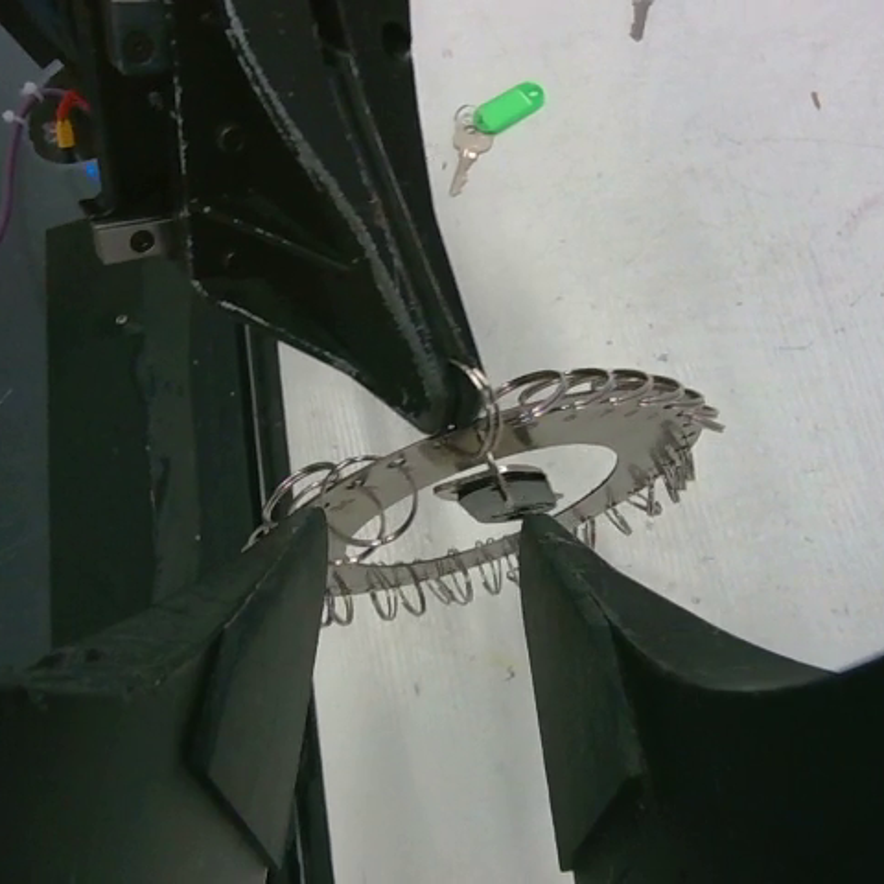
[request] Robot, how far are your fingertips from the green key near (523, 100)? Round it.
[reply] 39 centimetres
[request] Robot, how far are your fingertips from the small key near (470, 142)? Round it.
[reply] 37 centimetres
